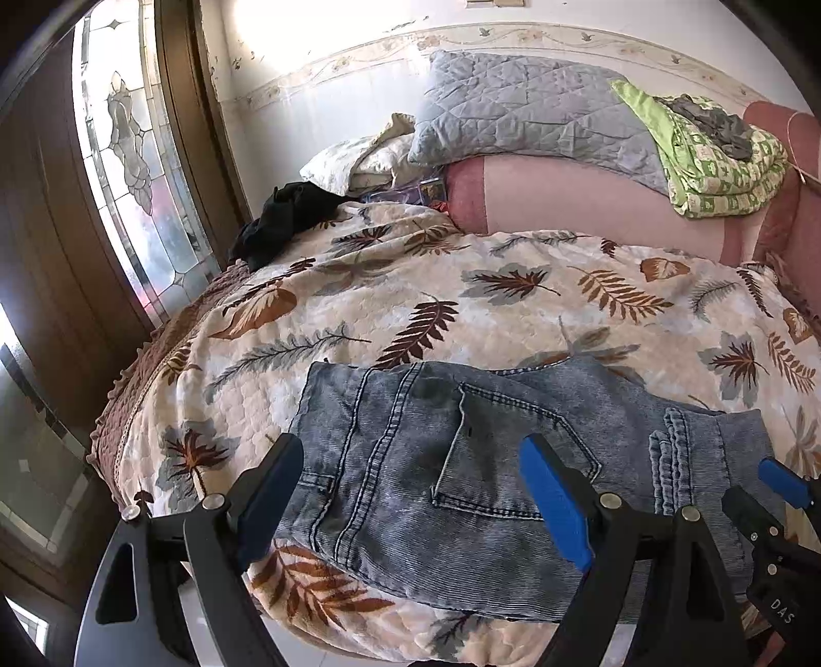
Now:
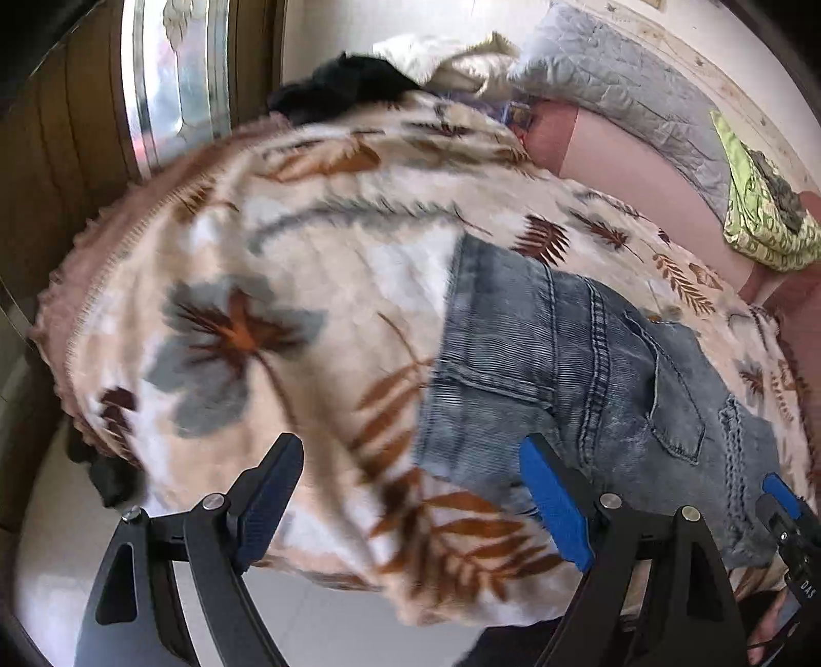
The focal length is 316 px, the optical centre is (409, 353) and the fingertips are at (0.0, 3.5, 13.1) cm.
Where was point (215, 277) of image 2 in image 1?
[180, 425]
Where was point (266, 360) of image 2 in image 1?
[199, 472]
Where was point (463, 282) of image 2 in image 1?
[302, 405]
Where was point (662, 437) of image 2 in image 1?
[459, 503]
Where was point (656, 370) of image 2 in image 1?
[452, 441]
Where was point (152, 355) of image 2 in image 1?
[157, 471]
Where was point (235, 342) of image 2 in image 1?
[188, 463]
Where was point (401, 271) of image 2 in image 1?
[287, 400]
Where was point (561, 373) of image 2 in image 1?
[345, 462]
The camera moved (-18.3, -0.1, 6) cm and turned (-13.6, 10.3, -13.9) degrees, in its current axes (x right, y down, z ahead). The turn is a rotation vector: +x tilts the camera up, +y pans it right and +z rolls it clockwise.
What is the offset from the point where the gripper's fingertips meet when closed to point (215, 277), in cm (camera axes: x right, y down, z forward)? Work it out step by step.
Same point in image 1: (180, 425)
Lens distortion: too large to triangulate
Estimated depth ≈ 17.7 cm
Right of the camera ≈ -12.9 cm
Down from the camera ≈ -5.0 cm
From the fingertips = (right, down, depth) - fingertips = (-12.9, -5.0, 17.7) - (0.0, 3.5, 13.1) = (-12.9, -8.5, 4.6) cm
Is that point where the fingertips would close? no
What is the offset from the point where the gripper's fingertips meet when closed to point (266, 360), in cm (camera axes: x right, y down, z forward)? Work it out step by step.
Same point in image 1: (199, 472)
Lens distortion: too large to triangulate
Estimated depth ≈ 15.0 cm
Right of the camera ≈ -7.3 cm
Down from the camera ≈ 0.4 cm
From the fingertips = (right, down, depth) - fingertips = (-7.3, 0.4, 15.0) - (0.0, 3.5, 13.1) = (-7.3, -3.1, 1.9) cm
Is that point where the fingertips would close? no
